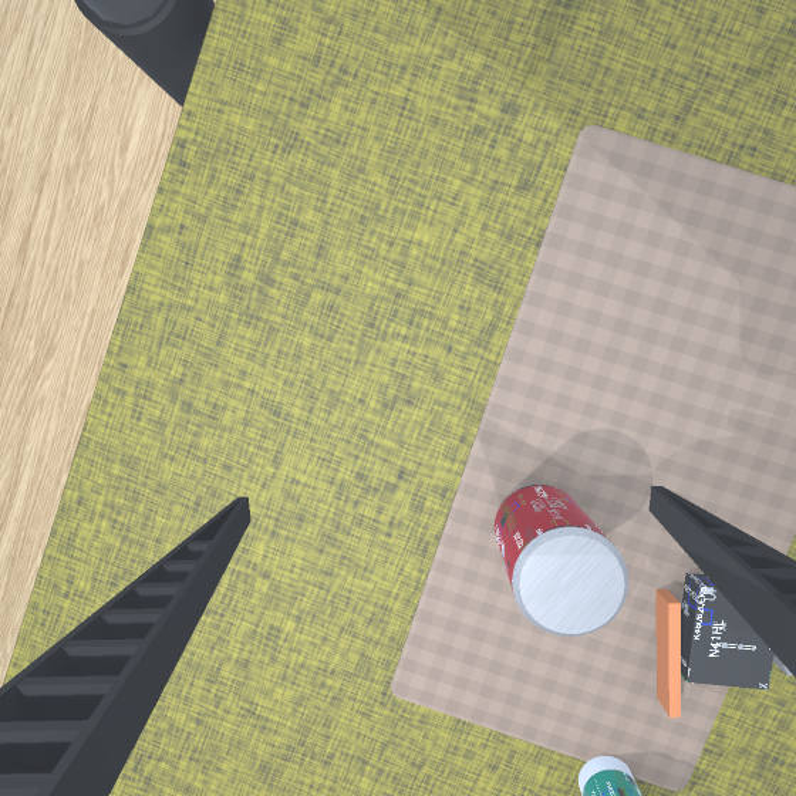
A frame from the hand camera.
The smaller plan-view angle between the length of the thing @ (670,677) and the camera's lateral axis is 87°.
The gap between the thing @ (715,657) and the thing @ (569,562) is 4 inches.
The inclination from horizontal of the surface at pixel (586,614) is 0°.
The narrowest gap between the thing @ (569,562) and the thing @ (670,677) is 3 inches.
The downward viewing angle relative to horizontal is 83°.
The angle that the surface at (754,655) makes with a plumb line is 90°.
